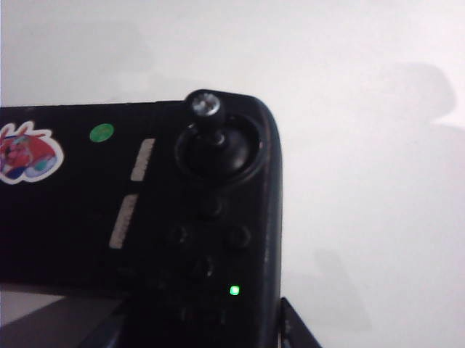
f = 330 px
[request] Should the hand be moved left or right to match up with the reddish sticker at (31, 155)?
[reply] left
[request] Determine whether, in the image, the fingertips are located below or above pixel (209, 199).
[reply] below
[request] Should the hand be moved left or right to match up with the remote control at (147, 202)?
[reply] left
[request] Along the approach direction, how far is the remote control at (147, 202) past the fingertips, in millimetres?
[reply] 28 millimetres
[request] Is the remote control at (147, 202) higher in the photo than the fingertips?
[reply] yes
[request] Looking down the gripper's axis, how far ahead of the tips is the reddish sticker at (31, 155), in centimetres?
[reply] 5.5 centimetres
